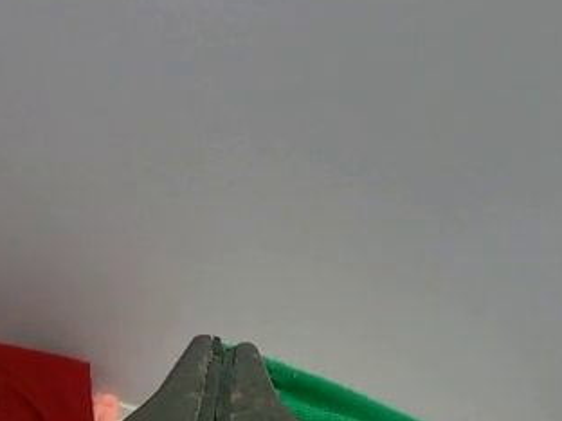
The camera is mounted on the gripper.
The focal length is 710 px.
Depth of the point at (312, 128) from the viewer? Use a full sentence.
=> Relative to the camera, the point at (312, 128) sits at a depth of 79.1 centimeters.
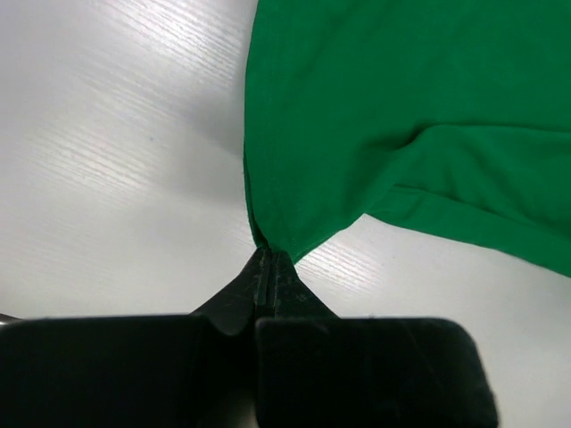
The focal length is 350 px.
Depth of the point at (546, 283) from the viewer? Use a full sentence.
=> Relative to the camera, the point at (546, 283) sits at a depth of 34.5 centimeters.
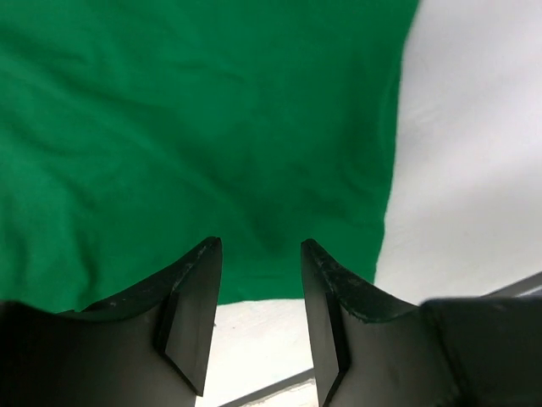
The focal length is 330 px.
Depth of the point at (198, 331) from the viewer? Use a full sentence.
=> Relative to the camera, the point at (198, 331) sits at a depth of 11.2 centimeters.
